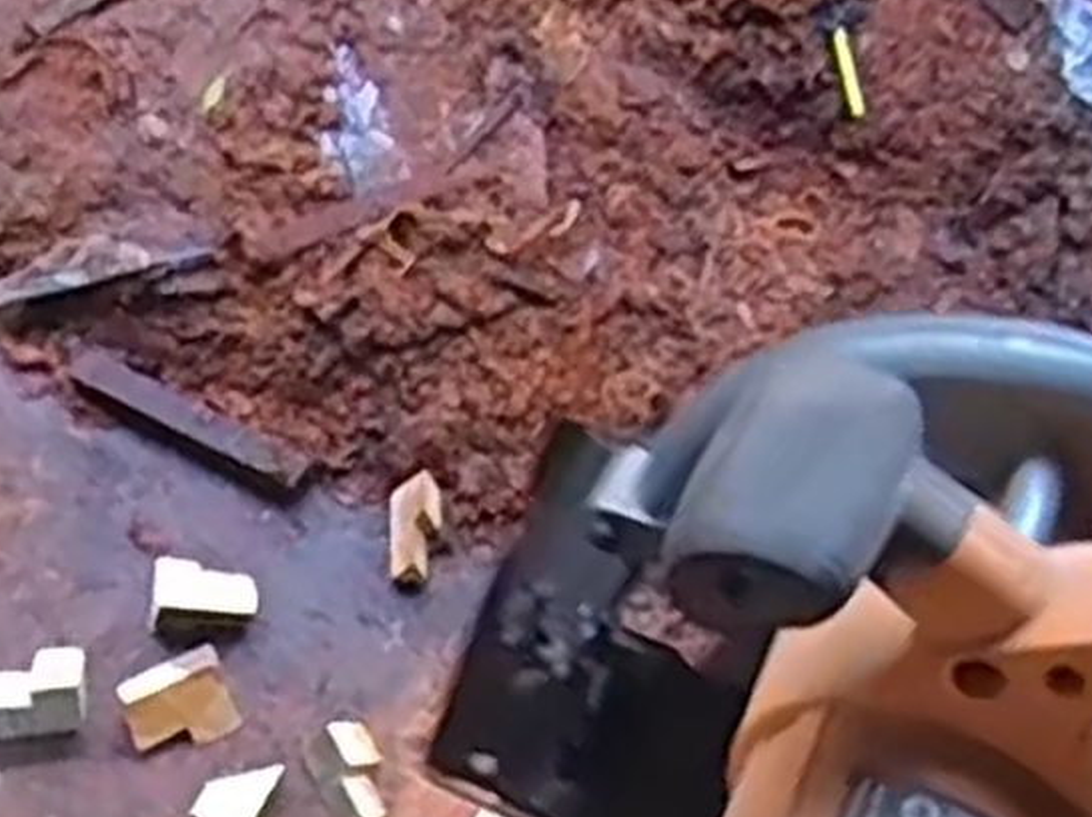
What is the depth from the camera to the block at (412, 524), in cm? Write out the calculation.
Edges: (415, 472), (415, 590)
Actual size across the view ≈ 11.3 cm
Apparent size = 590 - 472 = 118 px
Focal length ≈ 1590 px
Depth = focal length × actual size / apparent size = 1590 × 11.3 / 118 = 152.3 cm
